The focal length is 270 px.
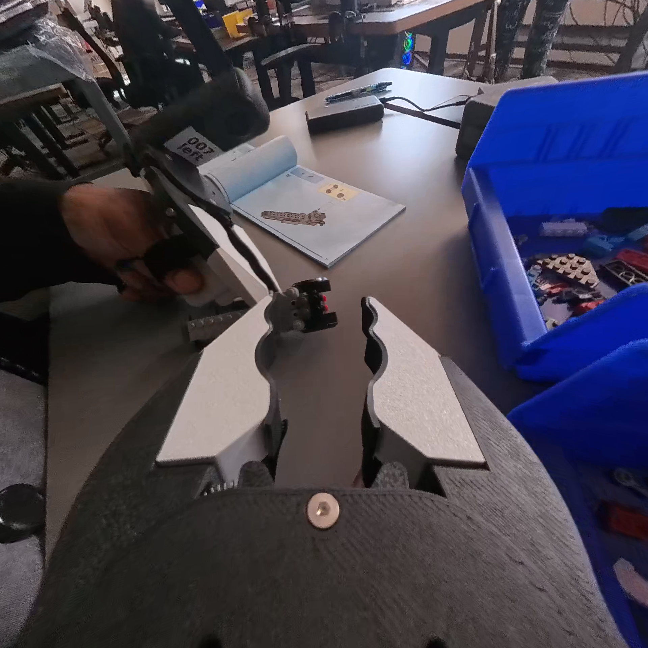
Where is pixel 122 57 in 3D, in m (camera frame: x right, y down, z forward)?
(-1.849, -2.436, 2.489)

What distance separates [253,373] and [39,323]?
331mm

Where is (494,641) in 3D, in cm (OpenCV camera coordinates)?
(2.4, 4.4, 3.8)

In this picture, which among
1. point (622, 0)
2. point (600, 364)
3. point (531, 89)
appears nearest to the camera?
point (600, 364)

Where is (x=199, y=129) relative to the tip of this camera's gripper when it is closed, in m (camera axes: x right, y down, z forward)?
(-0.094, -0.134, 0.055)

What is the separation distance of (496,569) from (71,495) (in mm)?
247

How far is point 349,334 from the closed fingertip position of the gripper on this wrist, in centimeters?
7.6

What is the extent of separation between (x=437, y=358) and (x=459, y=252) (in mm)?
203

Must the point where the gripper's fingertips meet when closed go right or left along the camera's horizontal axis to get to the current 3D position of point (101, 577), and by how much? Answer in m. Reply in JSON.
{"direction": "left", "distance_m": 0.035}

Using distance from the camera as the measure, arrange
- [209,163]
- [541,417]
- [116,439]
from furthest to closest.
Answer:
[209,163] → [541,417] → [116,439]

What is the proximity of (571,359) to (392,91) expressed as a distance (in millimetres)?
634

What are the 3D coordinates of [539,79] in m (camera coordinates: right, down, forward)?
(0.319, -0.362, 0.403)

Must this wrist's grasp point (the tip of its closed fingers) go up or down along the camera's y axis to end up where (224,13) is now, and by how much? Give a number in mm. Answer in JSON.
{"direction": "up", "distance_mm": 2140}

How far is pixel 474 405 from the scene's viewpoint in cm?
7.7

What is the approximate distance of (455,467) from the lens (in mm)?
62

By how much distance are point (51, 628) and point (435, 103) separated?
25.91 inches

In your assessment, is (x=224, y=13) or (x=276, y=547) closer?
(x=276, y=547)

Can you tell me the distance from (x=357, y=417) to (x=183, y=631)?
152 mm

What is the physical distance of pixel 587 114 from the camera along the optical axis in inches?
8.31

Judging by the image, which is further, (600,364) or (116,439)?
(600,364)

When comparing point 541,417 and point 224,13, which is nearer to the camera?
point 541,417

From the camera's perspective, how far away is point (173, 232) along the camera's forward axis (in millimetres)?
209

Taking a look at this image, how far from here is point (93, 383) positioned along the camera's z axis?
0.751 feet

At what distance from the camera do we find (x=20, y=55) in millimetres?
1044

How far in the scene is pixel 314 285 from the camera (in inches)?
7.78

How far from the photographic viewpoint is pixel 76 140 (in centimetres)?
344.3

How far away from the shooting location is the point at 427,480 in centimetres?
6.4
